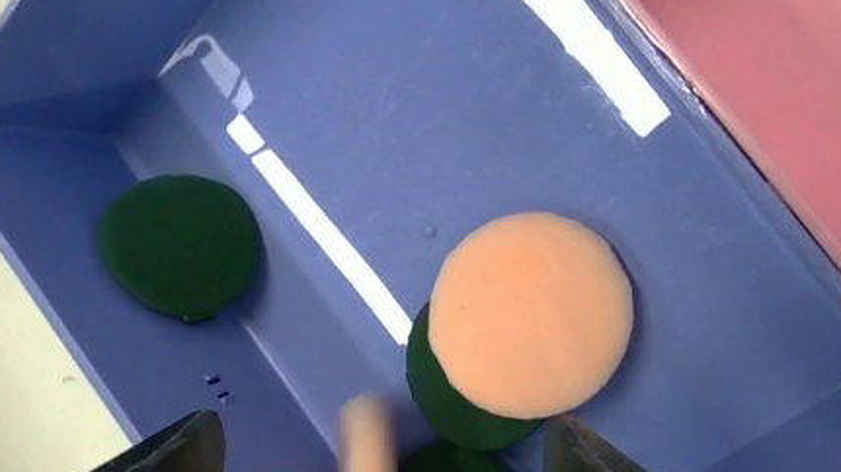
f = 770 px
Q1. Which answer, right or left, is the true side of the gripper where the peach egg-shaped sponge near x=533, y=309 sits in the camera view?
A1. right

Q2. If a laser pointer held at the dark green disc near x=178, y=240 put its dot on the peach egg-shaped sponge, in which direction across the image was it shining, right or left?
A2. right

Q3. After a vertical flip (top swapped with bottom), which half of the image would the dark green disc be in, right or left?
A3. left

